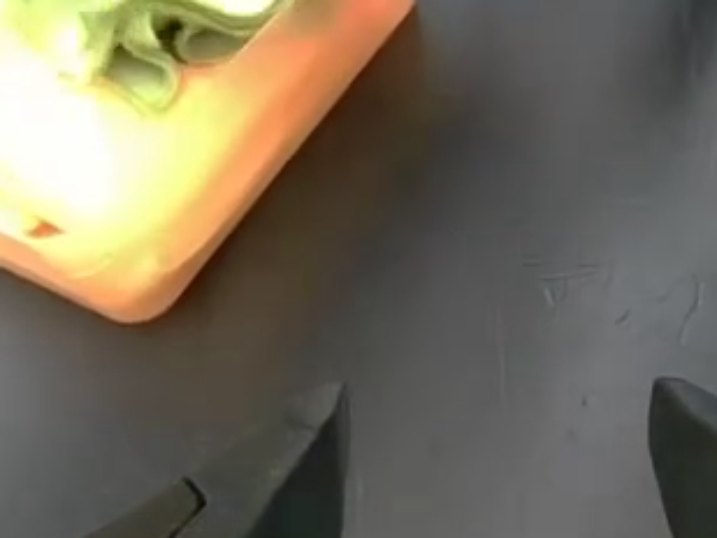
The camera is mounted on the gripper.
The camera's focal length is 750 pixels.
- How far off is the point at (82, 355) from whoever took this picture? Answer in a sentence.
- The distance from the camera to the point at (82, 355) is 32.4 cm.
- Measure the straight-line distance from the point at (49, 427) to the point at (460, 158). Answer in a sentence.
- In the real scene, the point at (49, 427) and the point at (460, 158) are separated by 20.4 cm, point to point.
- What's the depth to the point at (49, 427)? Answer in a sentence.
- The z-distance from the camera to the point at (49, 427) is 30.5 cm.
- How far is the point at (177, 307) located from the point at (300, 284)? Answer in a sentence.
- The segment joining the point at (177, 307) and the point at (300, 284) has a length of 5.4 cm.
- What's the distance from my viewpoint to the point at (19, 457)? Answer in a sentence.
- In this image, the depth of the point at (19, 457) is roughly 30.0 cm.
